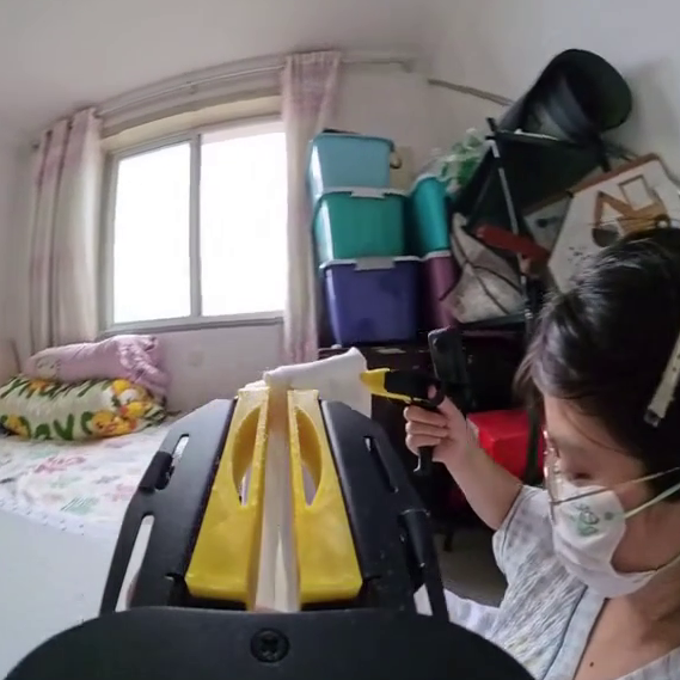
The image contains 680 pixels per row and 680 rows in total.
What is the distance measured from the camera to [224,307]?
311.3 cm

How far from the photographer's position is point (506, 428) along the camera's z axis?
1.387 meters

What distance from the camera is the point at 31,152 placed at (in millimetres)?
2698

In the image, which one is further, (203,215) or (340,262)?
(203,215)

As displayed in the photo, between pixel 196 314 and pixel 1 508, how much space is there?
2531 millimetres

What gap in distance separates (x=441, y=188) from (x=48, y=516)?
2.496 meters

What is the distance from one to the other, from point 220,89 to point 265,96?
1.655 feet

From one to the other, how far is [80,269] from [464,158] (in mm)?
3400

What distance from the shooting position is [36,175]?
2.562m

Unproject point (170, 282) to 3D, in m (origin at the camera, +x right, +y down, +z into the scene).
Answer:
(-1.705, -0.629, 3.128)

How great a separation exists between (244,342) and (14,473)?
2079mm

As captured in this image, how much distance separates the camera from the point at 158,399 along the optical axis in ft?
8.575

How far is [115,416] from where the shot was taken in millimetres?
1962

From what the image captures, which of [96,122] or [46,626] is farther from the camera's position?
[96,122]

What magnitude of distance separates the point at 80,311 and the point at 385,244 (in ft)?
9.524

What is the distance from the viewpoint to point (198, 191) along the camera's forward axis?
3.094m

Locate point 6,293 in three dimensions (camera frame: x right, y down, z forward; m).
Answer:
(-3.728, -0.696, 2.576)

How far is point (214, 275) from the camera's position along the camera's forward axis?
10.247 feet

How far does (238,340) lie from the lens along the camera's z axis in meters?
2.890

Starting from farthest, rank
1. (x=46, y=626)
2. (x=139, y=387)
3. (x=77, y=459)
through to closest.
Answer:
(x=139, y=387)
(x=77, y=459)
(x=46, y=626)

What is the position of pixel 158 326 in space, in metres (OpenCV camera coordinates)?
(-1.713, -0.161, 2.888)

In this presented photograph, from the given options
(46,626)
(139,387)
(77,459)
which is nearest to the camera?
(46,626)

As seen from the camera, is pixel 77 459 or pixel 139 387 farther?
pixel 139 387
